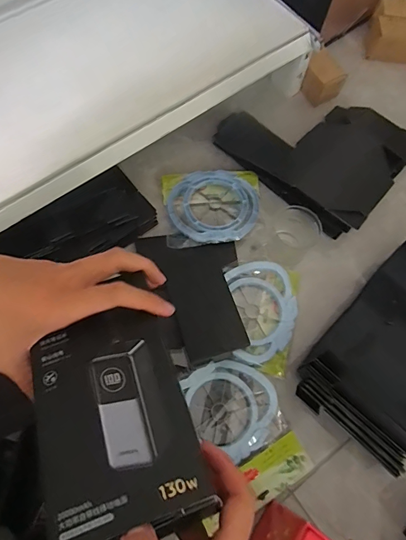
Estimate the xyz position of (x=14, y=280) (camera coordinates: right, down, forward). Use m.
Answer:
(-0.142, 0.007, 0.296)

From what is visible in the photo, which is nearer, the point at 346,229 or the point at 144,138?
the point at 144,138

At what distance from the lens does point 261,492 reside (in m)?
0.58

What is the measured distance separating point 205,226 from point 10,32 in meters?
0.47

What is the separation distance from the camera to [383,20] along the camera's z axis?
2.781ft

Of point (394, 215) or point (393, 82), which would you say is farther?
point (393, 82)

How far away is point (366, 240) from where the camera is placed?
0.74 meters

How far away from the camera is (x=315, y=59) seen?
0.81 m

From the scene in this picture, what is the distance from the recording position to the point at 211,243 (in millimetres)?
684

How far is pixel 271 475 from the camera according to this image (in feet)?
1.94

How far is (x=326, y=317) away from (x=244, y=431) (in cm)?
24.3

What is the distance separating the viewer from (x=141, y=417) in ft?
0.87

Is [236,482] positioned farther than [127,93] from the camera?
No

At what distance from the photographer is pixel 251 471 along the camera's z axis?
0.59m

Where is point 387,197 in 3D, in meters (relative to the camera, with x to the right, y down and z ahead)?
(0.361, -0.143, 0.774)

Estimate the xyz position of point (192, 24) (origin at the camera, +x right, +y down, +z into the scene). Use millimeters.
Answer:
(-20, -457, 717)

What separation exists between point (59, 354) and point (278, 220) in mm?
493

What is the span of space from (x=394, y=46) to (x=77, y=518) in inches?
41.19

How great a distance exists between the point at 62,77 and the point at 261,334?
538mm

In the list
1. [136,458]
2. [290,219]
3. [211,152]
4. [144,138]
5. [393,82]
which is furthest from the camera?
[393,82]

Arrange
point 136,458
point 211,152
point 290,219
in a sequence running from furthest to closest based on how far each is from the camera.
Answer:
point 211,152 > point 290,219 > point 136,458

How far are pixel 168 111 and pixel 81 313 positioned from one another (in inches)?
17.15

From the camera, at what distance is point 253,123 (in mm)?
775
